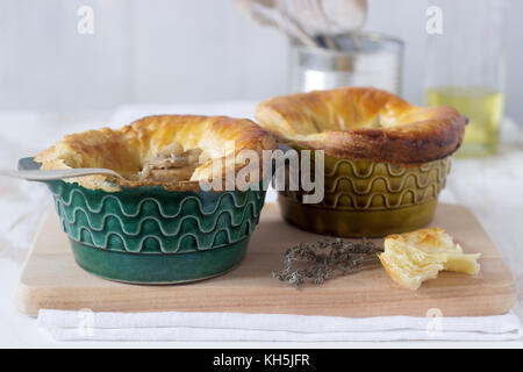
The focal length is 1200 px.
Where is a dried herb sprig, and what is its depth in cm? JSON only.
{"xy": [327, 260], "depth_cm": 65.1}
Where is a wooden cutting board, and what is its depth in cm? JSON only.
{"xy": [266, 292], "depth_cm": 62.2}
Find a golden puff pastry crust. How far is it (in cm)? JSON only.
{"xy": [151, 143], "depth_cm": 68.5}
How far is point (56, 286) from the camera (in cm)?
62.2
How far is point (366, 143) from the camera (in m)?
0.669
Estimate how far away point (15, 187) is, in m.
0.837
